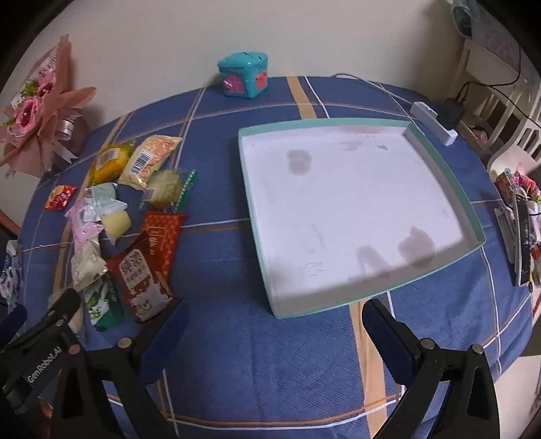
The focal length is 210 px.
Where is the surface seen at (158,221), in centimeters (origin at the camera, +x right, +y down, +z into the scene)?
(-13.3, -1.9, 21.3)

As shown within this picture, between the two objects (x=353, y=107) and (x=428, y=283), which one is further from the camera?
(x=353, y=107)

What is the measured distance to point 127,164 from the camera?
227mm

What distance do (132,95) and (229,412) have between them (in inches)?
25.30

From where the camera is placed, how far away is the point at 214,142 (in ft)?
0.91

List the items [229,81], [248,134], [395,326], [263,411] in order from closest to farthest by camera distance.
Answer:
1. [395,326]
2. [263,411]
3. [248,134]
4. [229,81]

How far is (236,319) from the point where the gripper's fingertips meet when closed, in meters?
0.07

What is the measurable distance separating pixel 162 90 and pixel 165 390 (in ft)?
1.90

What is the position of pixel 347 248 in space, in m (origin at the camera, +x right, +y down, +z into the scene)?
(0.074, 0.011, 0.203)

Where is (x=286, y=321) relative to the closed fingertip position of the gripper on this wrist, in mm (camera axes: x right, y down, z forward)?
(10, 39, 48)

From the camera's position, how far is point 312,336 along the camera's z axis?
0.17 m

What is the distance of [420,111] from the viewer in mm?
300

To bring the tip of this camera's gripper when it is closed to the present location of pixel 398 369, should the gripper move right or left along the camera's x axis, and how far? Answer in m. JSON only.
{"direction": "right", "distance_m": 0.051}

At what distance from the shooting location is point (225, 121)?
30.0cm

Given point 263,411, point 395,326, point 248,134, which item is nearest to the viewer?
point 395,326

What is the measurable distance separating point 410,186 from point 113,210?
41.0cm

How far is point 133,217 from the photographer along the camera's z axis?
231mm

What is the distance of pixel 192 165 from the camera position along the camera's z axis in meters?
0.26

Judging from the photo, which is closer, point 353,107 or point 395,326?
point 395,326

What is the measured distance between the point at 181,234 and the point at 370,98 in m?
0.44

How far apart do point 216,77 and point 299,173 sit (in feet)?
1.17

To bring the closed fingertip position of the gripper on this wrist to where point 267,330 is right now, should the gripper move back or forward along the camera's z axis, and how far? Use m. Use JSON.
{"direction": "forward", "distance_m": 0.045}

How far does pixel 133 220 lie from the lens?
9.02 inches

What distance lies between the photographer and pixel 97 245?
189 millimetres

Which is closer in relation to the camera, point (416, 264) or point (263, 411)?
point (263, 411)

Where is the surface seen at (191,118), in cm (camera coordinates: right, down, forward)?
(-15.1, -21.8, 31.4)

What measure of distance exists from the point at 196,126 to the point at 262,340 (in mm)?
333
